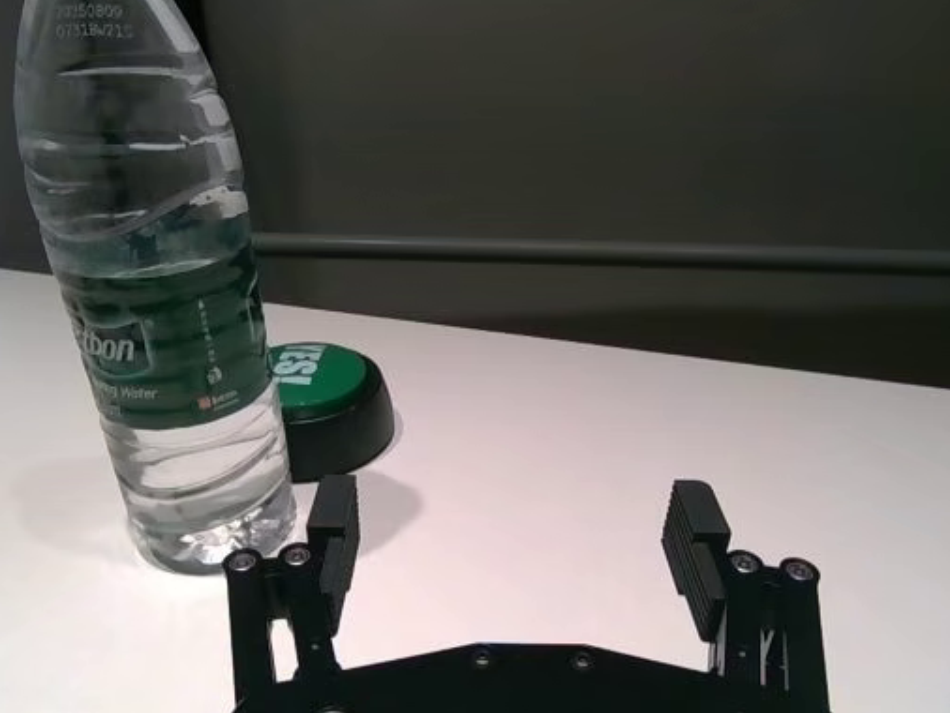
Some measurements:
- the green label located at <169, 344> width (real): 2.2 inches
- depth reading for the bottle located at <128, 147>: 7.9 inches
